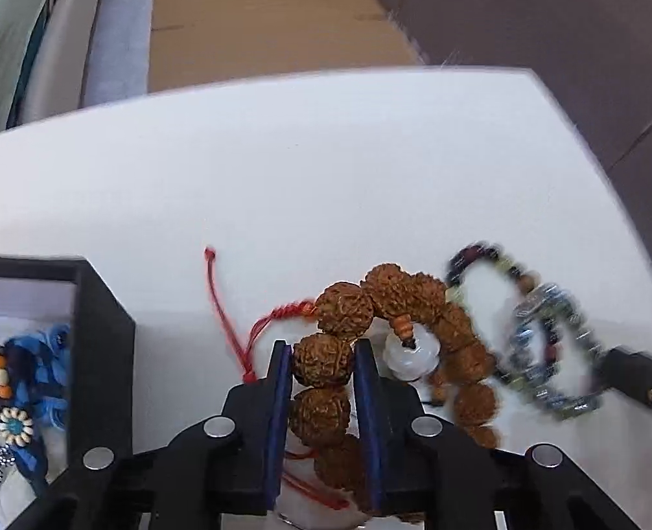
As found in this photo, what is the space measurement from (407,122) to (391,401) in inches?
6.59

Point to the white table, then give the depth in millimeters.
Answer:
(253,185), 177 millimeters

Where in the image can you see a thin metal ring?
(319, 523)

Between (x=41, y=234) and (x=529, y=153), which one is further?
(x=529, y=153)

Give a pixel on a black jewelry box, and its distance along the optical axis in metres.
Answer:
(105, 328), 0.105 metres

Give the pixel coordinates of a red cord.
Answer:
(221, 302)

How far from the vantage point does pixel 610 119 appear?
1.616ft

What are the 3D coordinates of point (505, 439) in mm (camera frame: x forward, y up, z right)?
(150, -77, 79)

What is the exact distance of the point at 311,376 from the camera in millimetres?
127

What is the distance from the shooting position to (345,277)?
16.7cm

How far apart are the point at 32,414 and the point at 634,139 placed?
72.7 centimetres

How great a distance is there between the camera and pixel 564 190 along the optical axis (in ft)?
0.700

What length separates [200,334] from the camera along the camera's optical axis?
0.482 feet

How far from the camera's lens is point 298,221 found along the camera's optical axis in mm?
174

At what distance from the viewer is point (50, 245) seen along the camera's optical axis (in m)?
0.146

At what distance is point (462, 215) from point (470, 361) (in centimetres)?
7.8

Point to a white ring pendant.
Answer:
[409, 361]

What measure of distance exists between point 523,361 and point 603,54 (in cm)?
61.0

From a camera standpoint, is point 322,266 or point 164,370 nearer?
point 164,370

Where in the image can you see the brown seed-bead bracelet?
(384, 290)

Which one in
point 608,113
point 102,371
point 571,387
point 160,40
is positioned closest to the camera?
point 102,371

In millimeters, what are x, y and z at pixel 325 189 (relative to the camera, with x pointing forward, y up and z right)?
(183, 35, 0)

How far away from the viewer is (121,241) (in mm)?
154
